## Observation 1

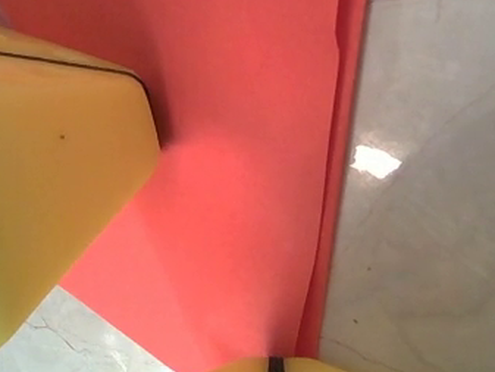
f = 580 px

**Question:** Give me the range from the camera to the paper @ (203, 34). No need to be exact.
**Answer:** Around 8 cm.

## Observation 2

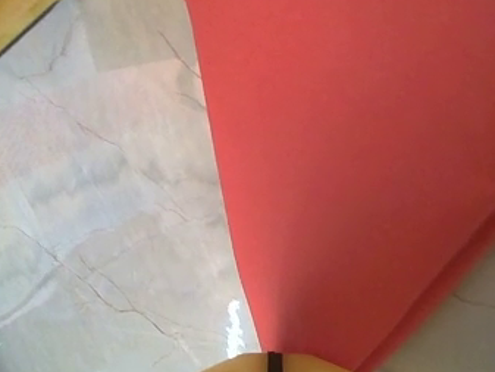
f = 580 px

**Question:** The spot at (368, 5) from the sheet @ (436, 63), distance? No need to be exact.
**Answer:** Around 1 cm.

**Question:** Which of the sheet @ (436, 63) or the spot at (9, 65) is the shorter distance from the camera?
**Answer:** The sheet @ (436, 63).

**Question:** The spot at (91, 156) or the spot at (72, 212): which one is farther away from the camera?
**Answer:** The spot at (72, 212).

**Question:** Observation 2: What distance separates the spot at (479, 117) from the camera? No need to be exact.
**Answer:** Around 6 cm.

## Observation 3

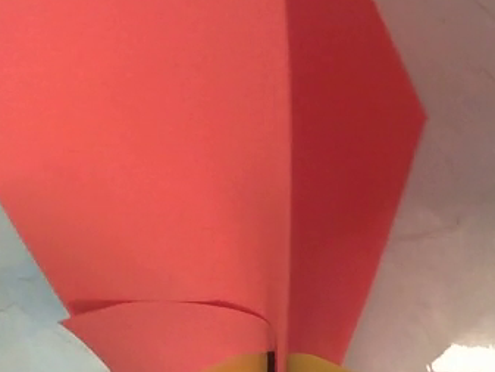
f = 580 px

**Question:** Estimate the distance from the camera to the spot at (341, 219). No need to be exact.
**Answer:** Around 11 cm.

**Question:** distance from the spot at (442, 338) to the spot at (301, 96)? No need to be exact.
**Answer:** Around 6 cm.

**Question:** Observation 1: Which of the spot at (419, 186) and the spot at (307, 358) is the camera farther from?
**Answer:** The spot at (307, 358).

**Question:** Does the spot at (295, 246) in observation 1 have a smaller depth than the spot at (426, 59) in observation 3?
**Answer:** Yes.

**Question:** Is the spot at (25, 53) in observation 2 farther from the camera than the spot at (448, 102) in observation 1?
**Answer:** Yes.

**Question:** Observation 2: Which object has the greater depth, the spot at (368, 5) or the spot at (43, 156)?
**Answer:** The spot at (43, 156).

